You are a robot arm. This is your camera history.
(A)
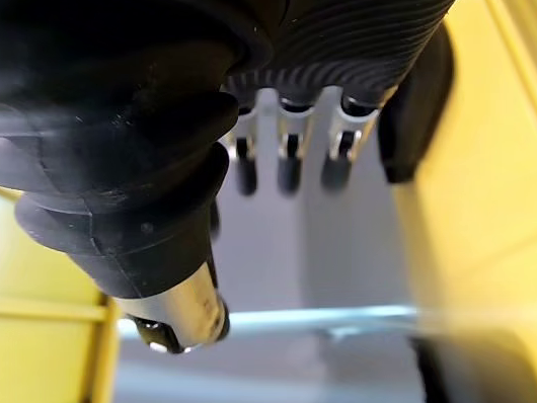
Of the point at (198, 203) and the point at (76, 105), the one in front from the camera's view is the point at (76, 105).
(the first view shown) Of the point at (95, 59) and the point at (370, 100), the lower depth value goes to the point at (95, 59).
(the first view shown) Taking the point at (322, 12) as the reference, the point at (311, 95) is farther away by 5.1 cm.
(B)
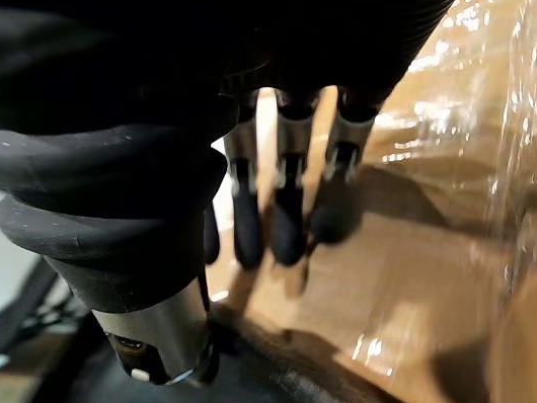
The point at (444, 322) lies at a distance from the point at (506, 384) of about 5.2 cm.
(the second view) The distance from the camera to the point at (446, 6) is 6.4 cm.
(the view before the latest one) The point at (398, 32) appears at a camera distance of 8.5 cm.
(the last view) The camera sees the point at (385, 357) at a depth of 15.9 cm.
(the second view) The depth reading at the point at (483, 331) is 12.7 cm.
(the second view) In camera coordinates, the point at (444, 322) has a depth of 15.6 cm.
